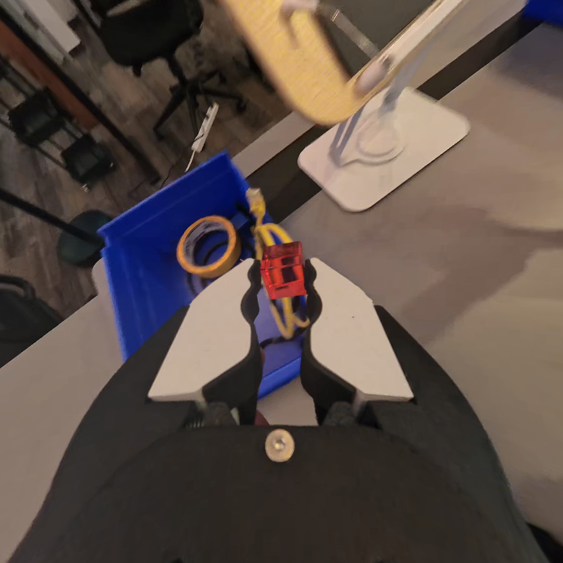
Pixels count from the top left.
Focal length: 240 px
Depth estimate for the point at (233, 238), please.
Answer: The camera is 35.6 centimetres from the point at (233, 238).
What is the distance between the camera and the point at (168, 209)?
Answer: 34.9 centimetres, roughly.
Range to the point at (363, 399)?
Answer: I'd estimate 6.2 centimetres.
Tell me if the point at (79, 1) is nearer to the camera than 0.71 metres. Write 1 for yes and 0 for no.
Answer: 0
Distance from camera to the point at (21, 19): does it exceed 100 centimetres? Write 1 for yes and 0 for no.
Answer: 1
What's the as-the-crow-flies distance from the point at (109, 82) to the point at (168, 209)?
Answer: Approximately 283.8 centimetres.
